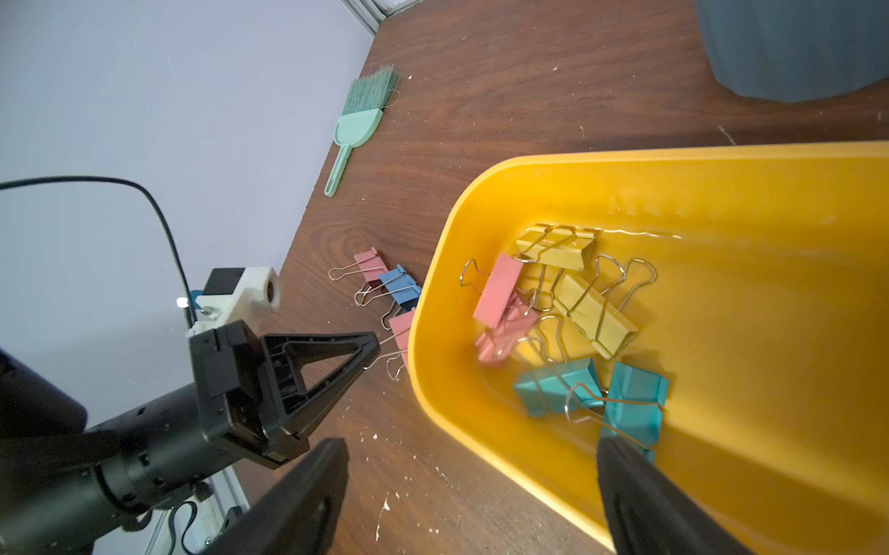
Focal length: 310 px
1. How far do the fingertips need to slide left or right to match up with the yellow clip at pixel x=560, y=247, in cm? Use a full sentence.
Measured left/right from the fingertips, the yellow clip at pixel x=560, y=247 sits 7.0 centimetres right.
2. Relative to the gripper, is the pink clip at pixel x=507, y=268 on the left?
No.
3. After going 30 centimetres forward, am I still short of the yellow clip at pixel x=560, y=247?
No.
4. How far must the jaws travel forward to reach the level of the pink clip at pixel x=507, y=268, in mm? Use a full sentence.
Only counting the approach direction, the pink clip at pixel x=507, y=268 is forward of the fingertip plane by 156 millimetres.
